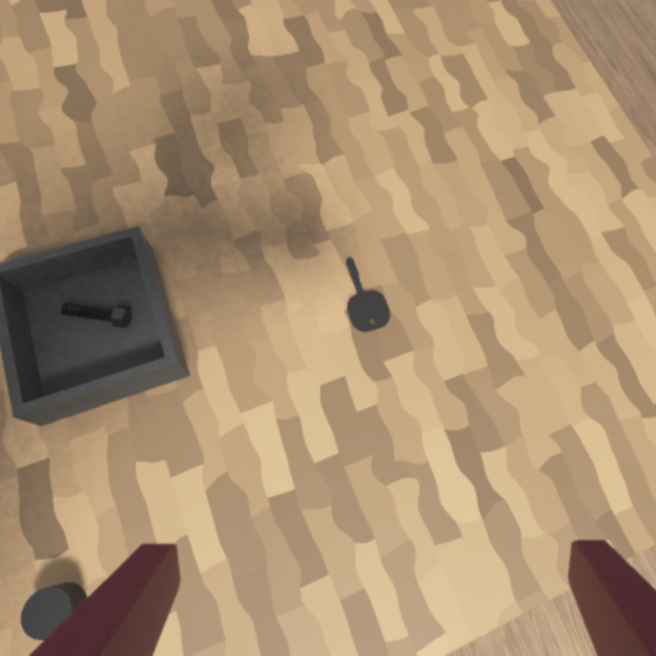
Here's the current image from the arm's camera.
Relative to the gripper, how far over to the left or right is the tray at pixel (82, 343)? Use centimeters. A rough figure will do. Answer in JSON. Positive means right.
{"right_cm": -18}
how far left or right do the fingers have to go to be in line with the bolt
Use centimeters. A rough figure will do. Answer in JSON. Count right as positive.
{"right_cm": -17}
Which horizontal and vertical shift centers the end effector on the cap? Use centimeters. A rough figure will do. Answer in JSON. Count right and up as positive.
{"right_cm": -16, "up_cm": -15}
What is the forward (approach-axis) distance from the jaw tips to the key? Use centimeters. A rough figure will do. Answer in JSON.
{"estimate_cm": 28}
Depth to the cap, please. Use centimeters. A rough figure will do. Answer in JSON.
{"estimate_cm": 27}
